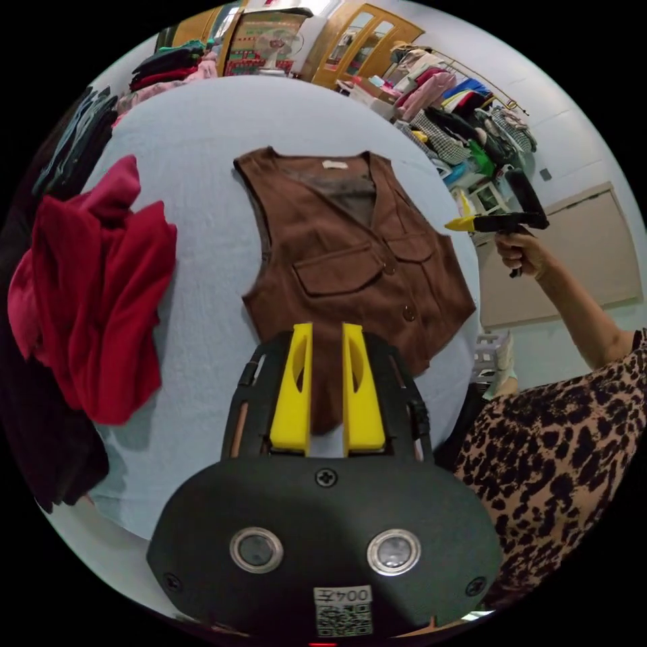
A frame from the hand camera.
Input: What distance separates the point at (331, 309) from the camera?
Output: 10.1 in
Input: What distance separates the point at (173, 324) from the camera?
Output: 7.4 in
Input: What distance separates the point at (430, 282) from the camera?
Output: 13.3 in
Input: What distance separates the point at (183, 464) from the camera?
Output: 6.6 in
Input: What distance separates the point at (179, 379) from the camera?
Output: 7.3 in
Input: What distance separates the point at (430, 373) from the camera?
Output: 12.8 in
